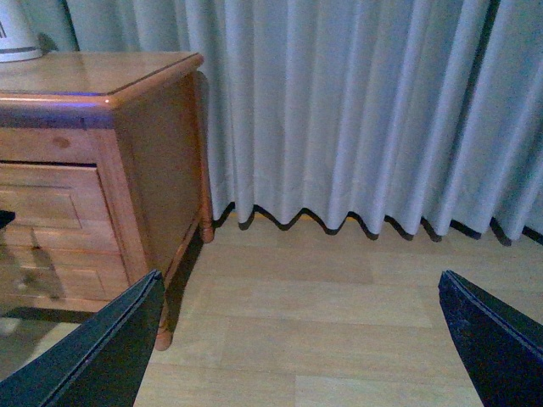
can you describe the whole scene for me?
a brown wooden cabinet with drawers stands on the left, with part of a white object on top of it. a pale blue-grey curtain hangs across the back, and the light wood-look floor in front of it is clear. two dark gripper fingers poke in from the lower corners.
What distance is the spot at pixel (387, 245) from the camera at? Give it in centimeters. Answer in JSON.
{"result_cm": 99.6}
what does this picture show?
it shows a room with a wooden drawer unit on the left, a long pale curtain behind and a bare floor, seen between two dark gripper fingers.
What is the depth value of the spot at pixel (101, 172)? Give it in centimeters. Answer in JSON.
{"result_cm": 46.0}
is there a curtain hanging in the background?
yes, a pale blue-grey curtain hangs across the back.
